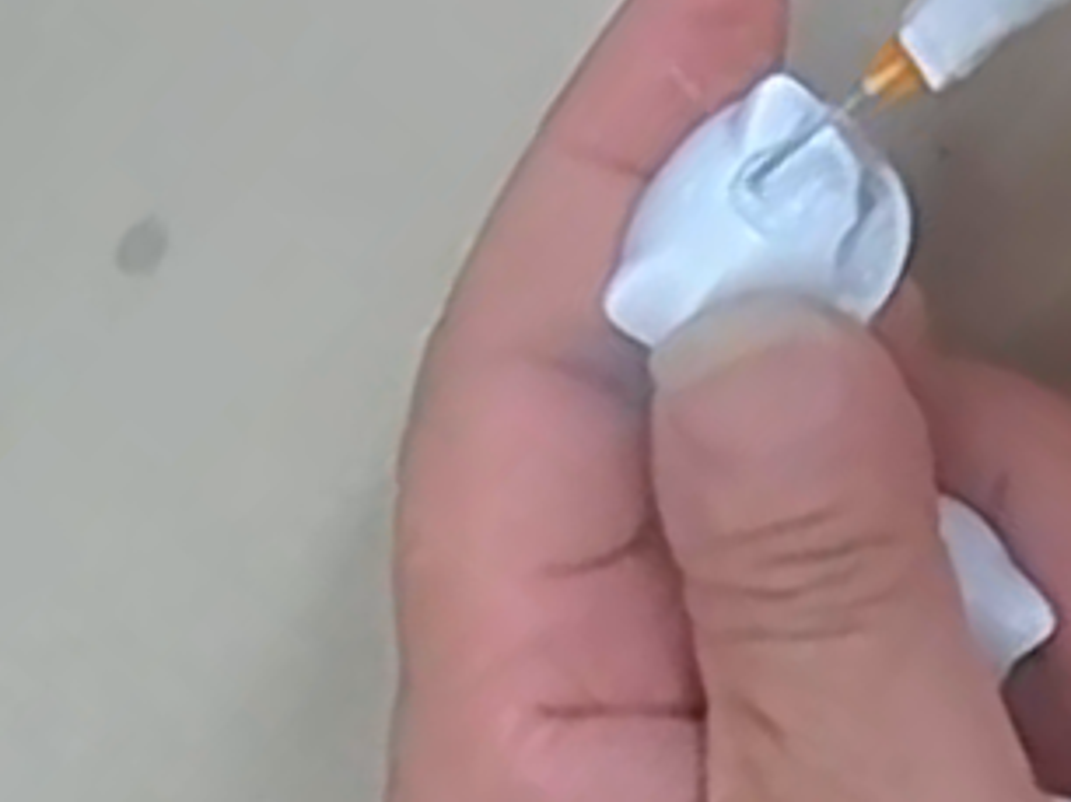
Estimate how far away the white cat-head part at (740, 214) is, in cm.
19.7
